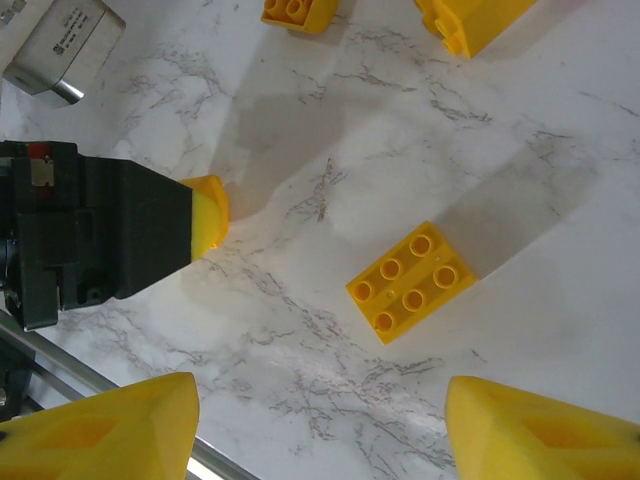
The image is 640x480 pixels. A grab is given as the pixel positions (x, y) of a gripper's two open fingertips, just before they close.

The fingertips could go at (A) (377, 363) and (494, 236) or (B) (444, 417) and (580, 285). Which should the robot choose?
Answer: A

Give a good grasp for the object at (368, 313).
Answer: [[379, 236], [451, 334]]

